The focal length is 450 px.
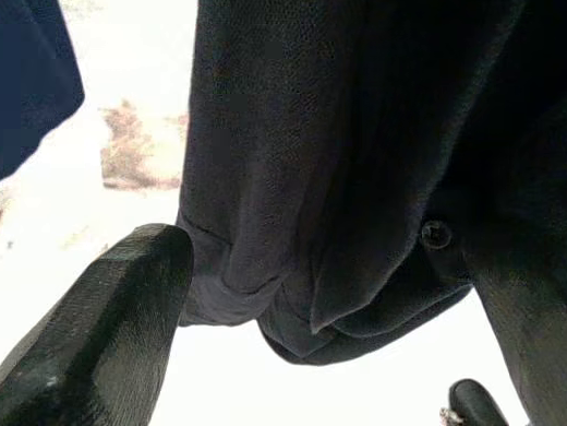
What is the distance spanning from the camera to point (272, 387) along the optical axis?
0.66 meters

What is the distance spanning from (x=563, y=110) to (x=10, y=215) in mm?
899

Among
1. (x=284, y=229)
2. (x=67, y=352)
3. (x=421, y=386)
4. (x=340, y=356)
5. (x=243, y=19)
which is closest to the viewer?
(x=67, y=352)

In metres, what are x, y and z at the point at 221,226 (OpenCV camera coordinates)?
(-0.018, 0.004, 0.132)

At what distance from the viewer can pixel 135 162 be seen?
33.29 inches

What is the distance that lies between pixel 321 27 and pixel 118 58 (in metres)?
1.00

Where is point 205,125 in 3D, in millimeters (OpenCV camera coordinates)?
(-18, -20, 101)

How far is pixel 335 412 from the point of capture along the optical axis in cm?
64.3

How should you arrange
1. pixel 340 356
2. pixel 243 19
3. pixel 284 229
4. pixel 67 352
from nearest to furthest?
pixel 67 352 < pixel 243 19 < pixel 284 229 < pixel 340 356

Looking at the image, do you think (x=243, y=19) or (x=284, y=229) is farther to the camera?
(x=284, y=229)

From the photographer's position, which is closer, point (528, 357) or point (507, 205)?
point (528, 357)

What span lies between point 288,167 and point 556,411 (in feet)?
0.22

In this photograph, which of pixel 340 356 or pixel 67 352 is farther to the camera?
pixel 340 356

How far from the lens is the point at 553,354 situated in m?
0.07

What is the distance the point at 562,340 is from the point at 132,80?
3.230ft

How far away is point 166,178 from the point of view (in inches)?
32.67

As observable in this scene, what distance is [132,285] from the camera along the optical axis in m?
0.07

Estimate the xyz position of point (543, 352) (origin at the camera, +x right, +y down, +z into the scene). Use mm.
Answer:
(43, 23, 71)

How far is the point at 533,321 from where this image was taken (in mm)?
73

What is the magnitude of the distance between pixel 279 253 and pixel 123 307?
2.74 inches

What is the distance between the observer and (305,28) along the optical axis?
0.08 meters

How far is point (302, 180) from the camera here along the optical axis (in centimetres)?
10.6
